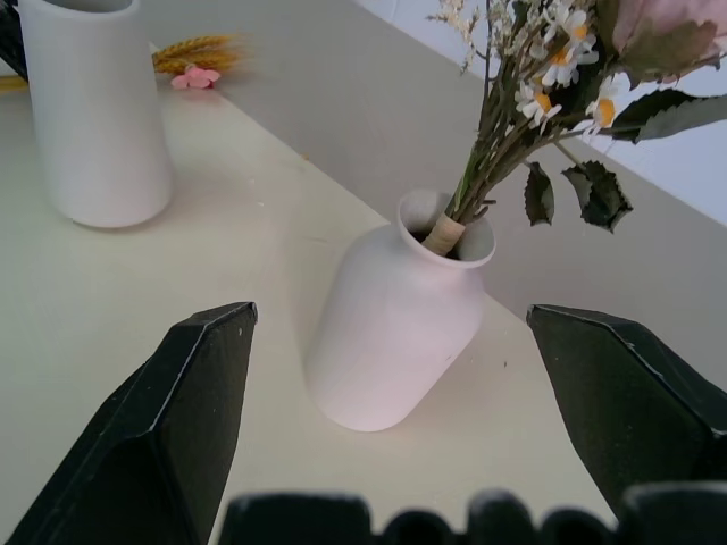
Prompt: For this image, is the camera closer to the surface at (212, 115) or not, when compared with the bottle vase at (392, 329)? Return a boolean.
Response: false

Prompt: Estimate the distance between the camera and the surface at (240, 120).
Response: About 44.8 cm from the camera.

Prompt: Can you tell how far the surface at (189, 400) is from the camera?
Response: 6.5 cm, roughly.

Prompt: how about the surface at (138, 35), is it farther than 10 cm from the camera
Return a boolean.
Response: true

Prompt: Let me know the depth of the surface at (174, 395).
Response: Looks like 6.2 cm.

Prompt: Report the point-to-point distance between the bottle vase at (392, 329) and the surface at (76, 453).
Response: About 15.9 cm, straight-line.

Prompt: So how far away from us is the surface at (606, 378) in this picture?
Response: I'd say 7.5 cm.

